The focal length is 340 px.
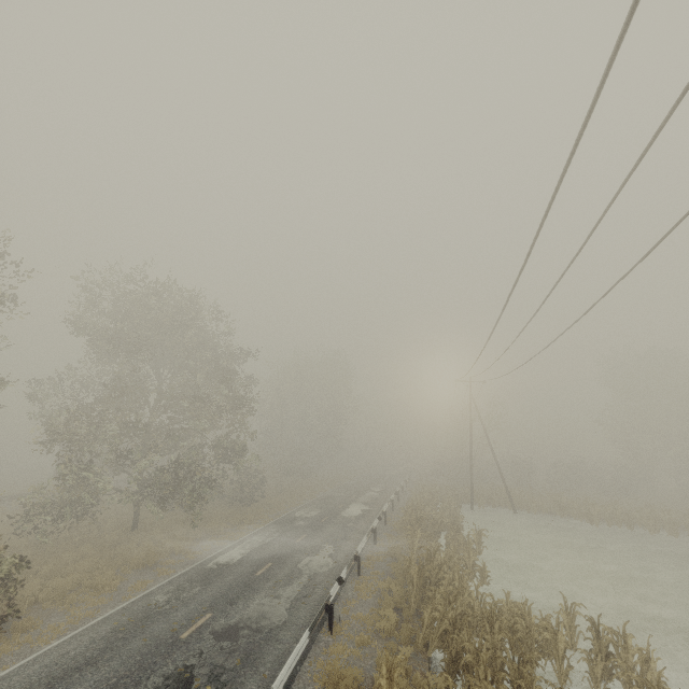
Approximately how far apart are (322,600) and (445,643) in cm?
471

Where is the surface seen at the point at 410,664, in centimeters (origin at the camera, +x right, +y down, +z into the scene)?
(194, 937, 1008)

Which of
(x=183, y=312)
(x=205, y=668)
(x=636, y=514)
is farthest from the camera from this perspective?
(x=636, y=514)

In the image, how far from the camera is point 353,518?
26.3 meters

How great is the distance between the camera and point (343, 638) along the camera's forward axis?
11.2 meters

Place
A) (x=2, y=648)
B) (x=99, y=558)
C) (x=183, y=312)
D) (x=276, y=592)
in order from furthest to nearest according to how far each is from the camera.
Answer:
1. (x=183, y=312)
2. (x=99, y=558)
3. (x=276, y=592)
4. (x=2, y=648)

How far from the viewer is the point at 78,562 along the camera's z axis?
57.3 feet

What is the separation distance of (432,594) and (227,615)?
729 cm

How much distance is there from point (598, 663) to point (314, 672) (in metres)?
7.79

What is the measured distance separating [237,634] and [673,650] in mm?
14803

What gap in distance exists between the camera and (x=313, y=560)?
1742 centimetres

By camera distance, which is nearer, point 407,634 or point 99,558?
point 407,634

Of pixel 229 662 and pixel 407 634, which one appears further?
pixel 407 634

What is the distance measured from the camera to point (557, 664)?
9.82 m

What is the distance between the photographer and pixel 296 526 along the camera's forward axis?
23500 mm

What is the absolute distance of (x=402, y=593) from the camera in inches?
523

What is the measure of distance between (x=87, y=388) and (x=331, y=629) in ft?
75.8

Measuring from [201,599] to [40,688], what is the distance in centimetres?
520

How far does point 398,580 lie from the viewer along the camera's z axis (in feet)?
49.5

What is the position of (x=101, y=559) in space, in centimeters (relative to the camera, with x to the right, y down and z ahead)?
(-1225, 1084, 1739)

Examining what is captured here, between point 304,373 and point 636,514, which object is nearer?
point 636,514

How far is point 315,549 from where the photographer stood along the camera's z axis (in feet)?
62.3
